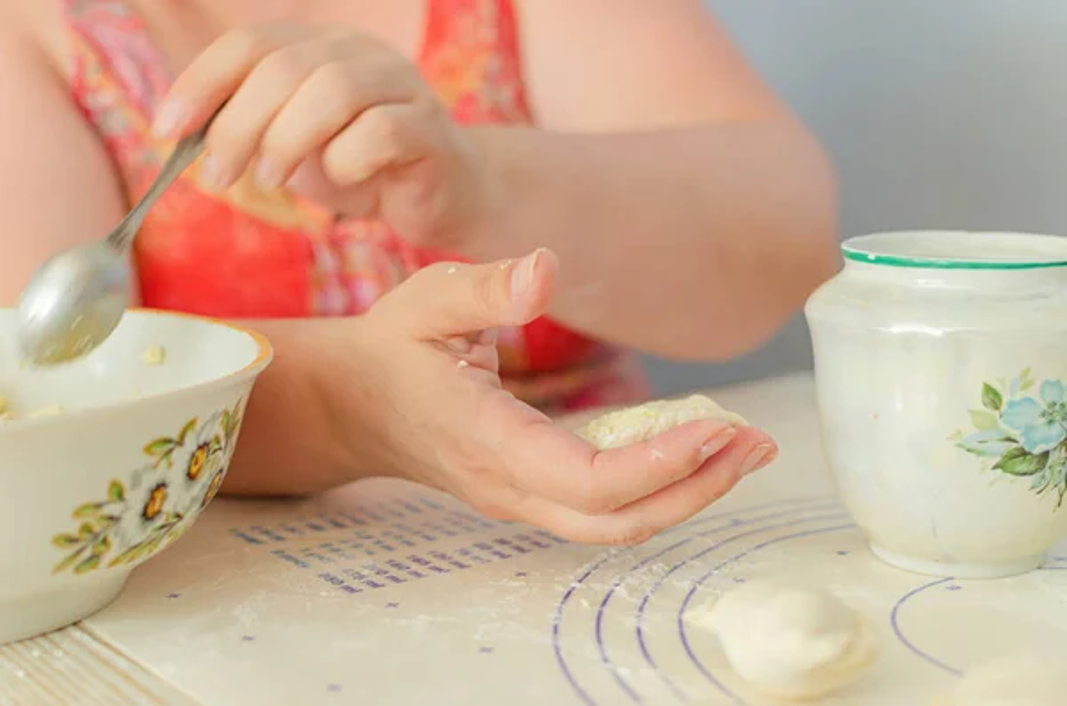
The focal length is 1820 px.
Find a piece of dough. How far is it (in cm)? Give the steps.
Location: (790, 639)
Edge pixels: (697, 617), (872, 660)
Size in pixels = sqrt((872 - 697)**2 + (660 - 617)**2) = 180 px
Real size ~ 5.4 cm
Distance from the camera = focal length * real size / size in pixels = 1820 * 5.4 / 180 = 54.6 cm
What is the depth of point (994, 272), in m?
0.608
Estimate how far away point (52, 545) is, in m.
0.572
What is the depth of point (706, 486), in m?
0.617
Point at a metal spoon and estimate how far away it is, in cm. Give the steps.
Location: (91, 280)
Edge pixels: (29, 360), (217, 112)
Size in pixels = sqrt((217 - 29)**2 + (360 - 112)**2) = 311 px
Real size ~ 11.4 cm
Distance from the camera = focal length * real size / size in pixels = 1820 * 11.4 / 311 = 66.7 cm
